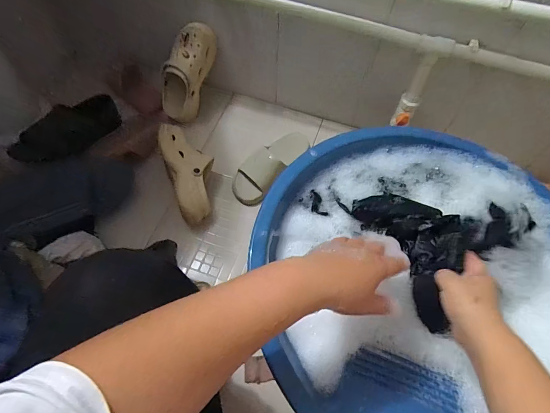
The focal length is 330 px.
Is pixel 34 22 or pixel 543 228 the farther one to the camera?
pixel 34 22

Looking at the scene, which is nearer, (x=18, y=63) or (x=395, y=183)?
(x=395, y=183)

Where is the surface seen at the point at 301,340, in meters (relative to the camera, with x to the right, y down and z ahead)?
(0.034, 0.169, 0.421)

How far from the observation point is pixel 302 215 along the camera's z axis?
0.49m

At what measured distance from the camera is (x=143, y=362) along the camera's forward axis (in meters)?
0.23

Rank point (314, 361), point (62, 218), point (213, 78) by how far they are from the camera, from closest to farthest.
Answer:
point (314, 361) → point (62, 218) → point (213, 78)

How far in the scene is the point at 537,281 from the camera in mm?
467

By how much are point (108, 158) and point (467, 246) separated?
2.805 feet

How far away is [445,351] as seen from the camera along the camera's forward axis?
0.42 m

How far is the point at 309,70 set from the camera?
948 millimetres

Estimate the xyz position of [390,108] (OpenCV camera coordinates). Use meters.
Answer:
(0.311, -0.263, 0.897)

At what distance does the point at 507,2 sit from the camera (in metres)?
0.58

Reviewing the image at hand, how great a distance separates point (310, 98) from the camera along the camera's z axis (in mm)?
1020

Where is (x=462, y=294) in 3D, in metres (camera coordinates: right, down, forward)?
(0.206, 0.097, 0.367)

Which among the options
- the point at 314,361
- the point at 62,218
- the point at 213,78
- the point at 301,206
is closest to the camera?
the point at 314,361

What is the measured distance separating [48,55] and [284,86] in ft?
2.06

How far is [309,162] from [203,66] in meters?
0.58

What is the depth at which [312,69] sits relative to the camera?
0.94 meters

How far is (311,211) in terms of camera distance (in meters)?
0.50

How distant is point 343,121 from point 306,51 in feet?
0.76

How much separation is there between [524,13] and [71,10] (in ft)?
3.51

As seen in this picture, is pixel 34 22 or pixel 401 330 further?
pixel 34 22

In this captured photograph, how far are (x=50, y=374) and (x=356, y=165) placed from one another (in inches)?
18.38
